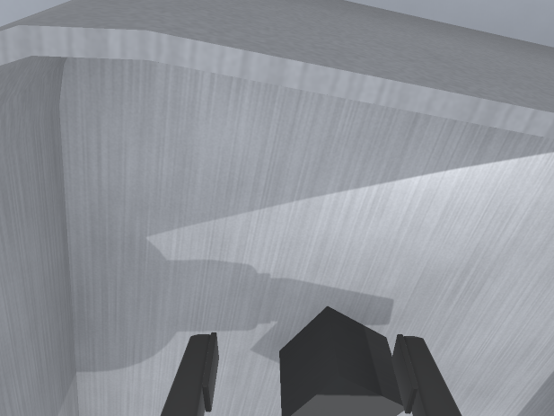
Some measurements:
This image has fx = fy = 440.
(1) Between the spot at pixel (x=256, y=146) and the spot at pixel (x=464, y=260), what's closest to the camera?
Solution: the spot at pixel (x=256, y=146)
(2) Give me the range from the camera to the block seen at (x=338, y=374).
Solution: 0.137 m
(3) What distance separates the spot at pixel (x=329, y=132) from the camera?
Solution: 0.125 m
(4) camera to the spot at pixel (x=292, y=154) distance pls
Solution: 0.128 m
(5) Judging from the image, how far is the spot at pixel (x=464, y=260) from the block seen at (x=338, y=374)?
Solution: 0.059 m
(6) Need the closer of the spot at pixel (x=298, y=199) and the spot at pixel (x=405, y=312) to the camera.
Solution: the spot at pixel (x=298, y=199)
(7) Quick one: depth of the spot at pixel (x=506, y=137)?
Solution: 0.127 m
